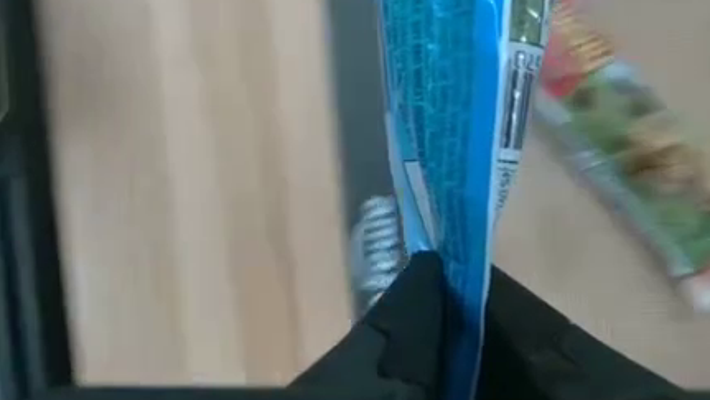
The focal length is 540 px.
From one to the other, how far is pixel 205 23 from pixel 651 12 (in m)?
0.175

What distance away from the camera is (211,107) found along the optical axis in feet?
0.719

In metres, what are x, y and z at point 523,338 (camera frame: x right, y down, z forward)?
(0.022, 0.018, 0.068)

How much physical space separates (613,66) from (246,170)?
150 millimetres

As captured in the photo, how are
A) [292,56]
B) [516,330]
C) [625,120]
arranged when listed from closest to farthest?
1. [516,330]
2. [625,120]
3. [292,56]

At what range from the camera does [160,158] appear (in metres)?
0.224

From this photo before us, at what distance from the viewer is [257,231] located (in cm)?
22.5

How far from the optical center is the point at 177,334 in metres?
0.235

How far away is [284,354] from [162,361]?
0.175ft

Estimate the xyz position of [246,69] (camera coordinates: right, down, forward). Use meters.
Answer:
(-0.043, -0.052, 0.216)

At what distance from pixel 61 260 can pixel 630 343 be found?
0.243m

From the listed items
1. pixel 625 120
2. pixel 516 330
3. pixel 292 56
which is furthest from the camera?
pixel 292 56

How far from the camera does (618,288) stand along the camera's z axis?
8.28 inches

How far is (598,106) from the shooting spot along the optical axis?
0.190m

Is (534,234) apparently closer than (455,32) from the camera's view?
No

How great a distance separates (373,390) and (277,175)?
0.169m

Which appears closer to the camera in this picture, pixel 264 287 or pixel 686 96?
pixel 686 96

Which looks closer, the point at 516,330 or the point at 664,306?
the point at 516,330

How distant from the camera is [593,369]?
0.059m

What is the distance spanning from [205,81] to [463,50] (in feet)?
0.509

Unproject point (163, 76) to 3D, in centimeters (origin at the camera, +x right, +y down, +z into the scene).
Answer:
(-7.7, -5.0, 22.1)

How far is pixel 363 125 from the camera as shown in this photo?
0.212 meters

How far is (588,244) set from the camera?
21.1 centimetres
